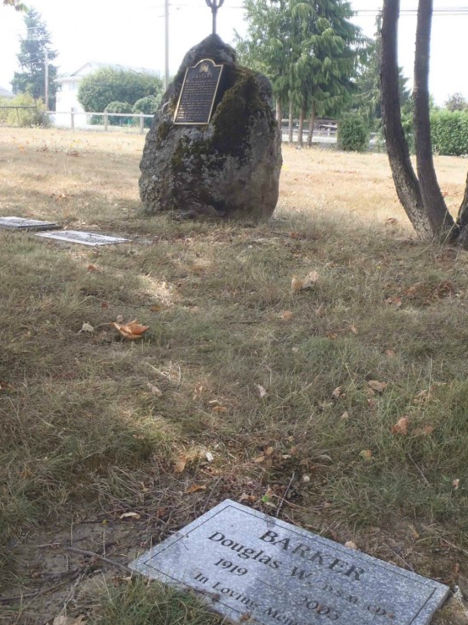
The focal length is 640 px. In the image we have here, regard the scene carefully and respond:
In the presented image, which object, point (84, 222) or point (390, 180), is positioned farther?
point (390, 180)

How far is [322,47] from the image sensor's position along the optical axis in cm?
2643

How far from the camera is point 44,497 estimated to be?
2423 millimetres

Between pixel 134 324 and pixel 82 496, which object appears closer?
pixel 82 496

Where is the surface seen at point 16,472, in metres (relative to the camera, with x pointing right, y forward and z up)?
(-0.83, 2.49, -0.61)

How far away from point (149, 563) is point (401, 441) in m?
1.24

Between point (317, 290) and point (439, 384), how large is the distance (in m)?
1.78

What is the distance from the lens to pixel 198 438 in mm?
2863

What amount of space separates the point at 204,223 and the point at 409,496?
197 inches

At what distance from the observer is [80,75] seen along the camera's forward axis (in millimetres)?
77544

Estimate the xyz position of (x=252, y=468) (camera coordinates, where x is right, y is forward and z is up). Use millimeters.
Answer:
(76, 2682, -642)

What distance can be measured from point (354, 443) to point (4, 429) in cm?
150

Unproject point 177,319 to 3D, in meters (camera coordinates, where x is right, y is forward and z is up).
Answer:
(-0.37, 4.20, -0.04)

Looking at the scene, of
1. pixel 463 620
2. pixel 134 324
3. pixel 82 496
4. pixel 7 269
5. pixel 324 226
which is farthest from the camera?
pixel 324 226

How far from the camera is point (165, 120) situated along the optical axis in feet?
24.9

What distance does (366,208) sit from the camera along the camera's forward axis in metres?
8.97

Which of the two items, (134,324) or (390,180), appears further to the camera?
(390,180)

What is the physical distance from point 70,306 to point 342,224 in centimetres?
416

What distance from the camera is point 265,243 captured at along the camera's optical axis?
6.30m

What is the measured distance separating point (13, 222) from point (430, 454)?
544 cm

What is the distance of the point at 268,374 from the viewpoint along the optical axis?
346 cm

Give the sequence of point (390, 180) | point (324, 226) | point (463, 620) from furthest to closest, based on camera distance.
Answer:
1. point (390, 180)
2. point (324, 226)
3. point (463, 620)

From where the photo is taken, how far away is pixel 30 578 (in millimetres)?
2044
